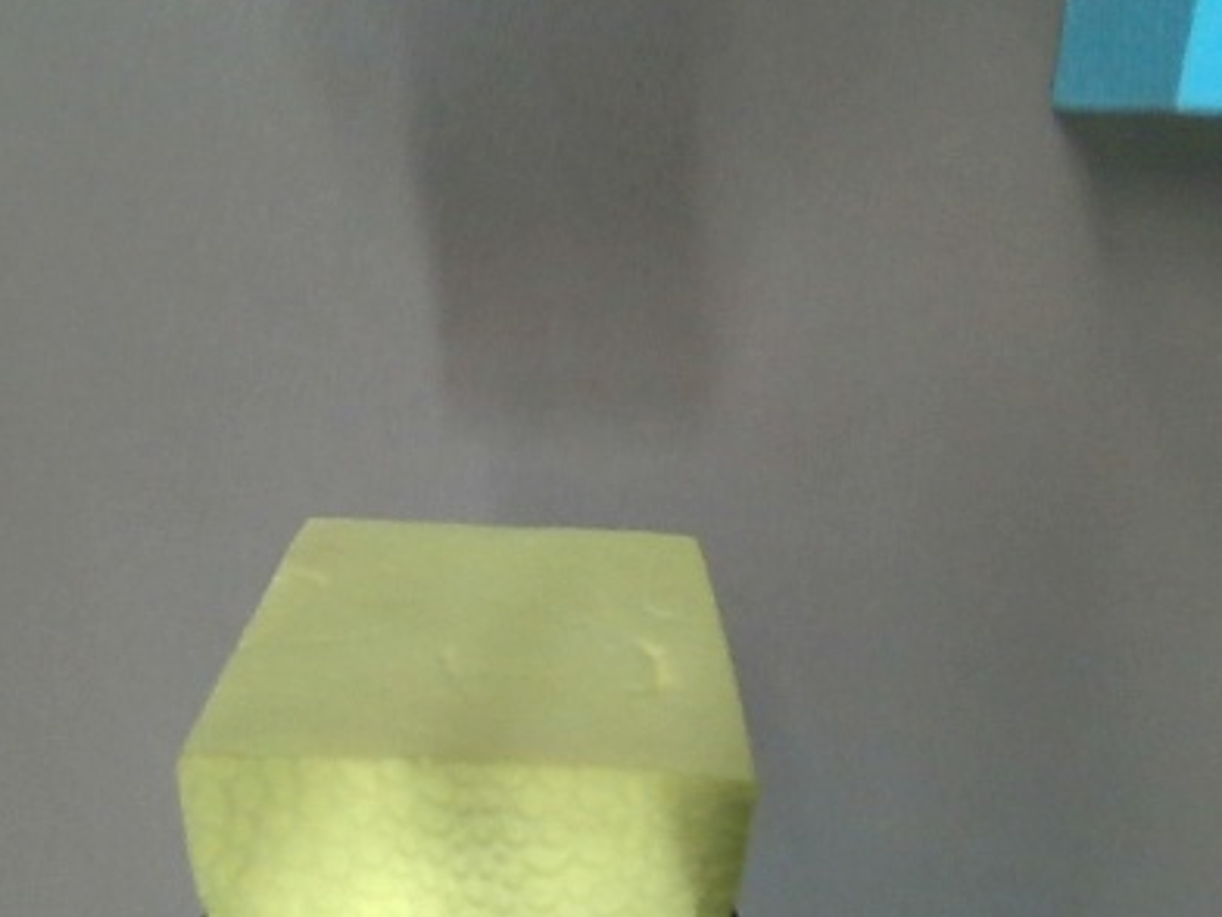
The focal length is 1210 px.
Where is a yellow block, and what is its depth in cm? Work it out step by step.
Location: (469, 787)
Opposite edges: (187, 839), (738, 870)
Size in pixels = sqrt((738 - 187)**2 + (870 - 839)**2) = 552 px
Actual size ~ 6.0 cm
Distance from the camera = focal length * actual size / size in pixels = 1210 * 6.0 / 552 = 13.2 cm
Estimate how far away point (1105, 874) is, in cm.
32.0
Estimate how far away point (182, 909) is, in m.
0.33
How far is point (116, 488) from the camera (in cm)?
28.8
